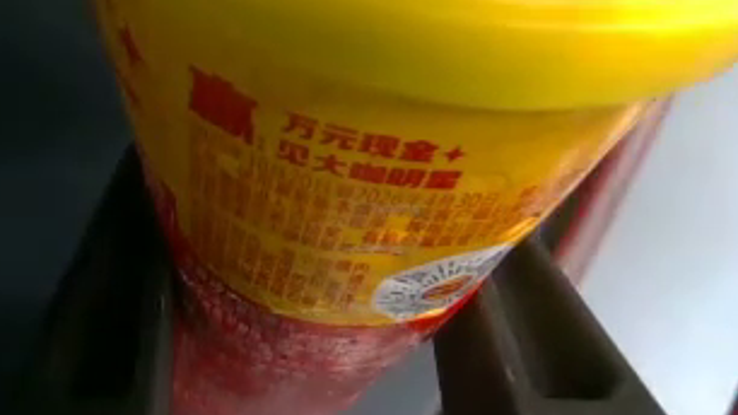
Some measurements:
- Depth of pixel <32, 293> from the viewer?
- 27.1 cm
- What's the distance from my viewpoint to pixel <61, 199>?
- 29.4 cm
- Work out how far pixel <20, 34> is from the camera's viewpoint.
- 33.0 cm
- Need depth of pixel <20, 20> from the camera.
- 33.4 cm
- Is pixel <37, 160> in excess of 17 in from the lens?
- No
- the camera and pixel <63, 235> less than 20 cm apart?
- No
